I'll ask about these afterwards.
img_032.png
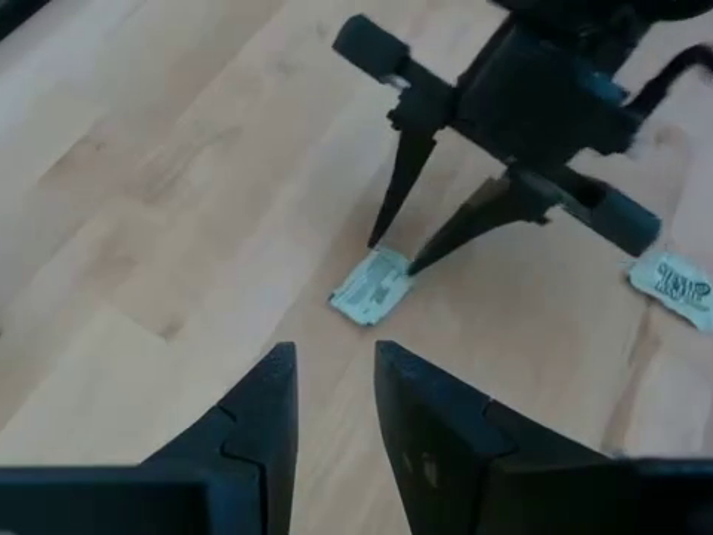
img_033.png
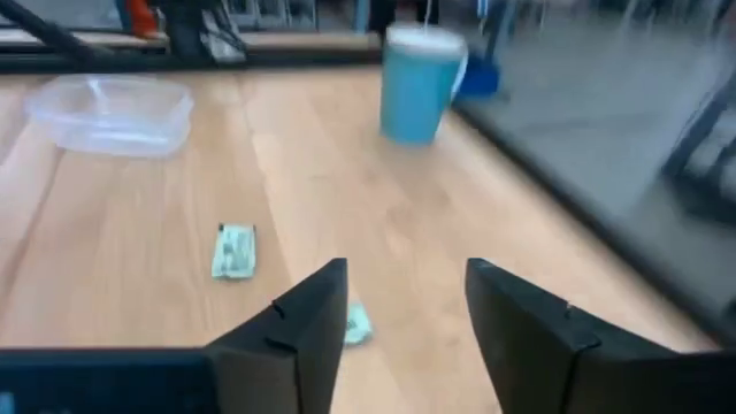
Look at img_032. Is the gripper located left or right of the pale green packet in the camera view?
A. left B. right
A

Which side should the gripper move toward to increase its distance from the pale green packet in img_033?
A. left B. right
B

